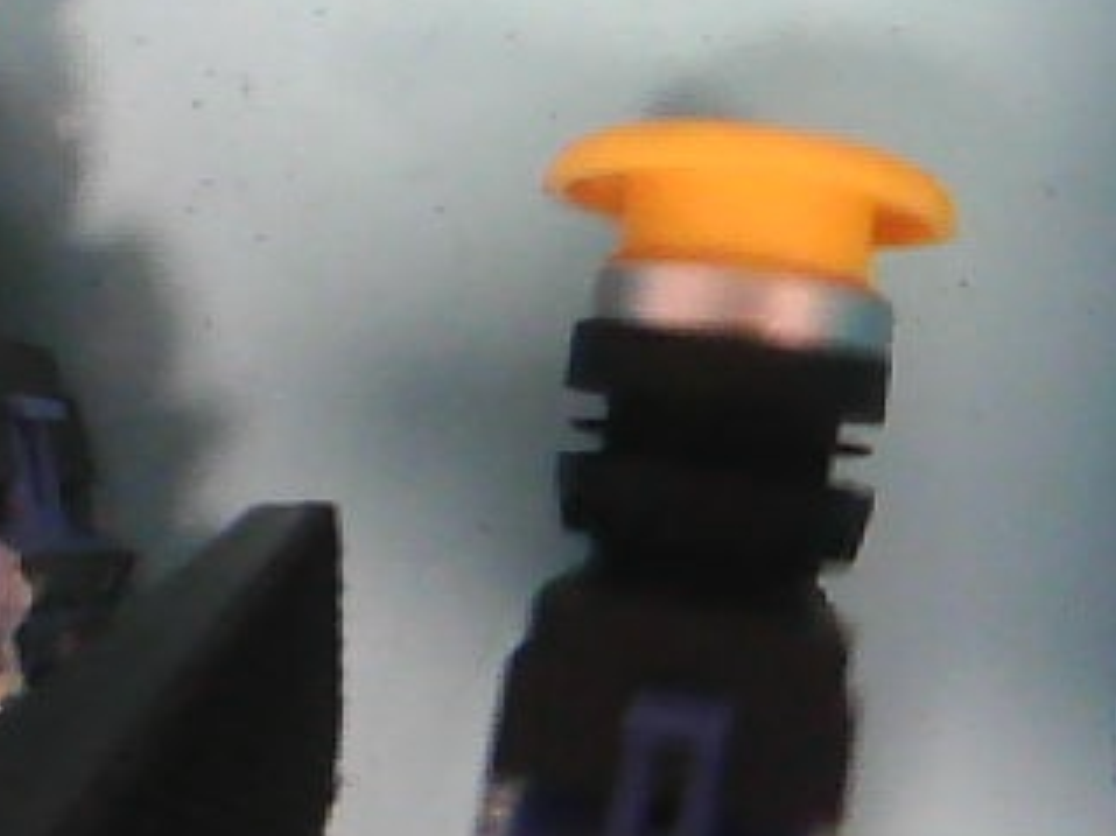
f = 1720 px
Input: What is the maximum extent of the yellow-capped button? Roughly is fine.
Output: 39 mm.
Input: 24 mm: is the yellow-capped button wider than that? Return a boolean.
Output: False
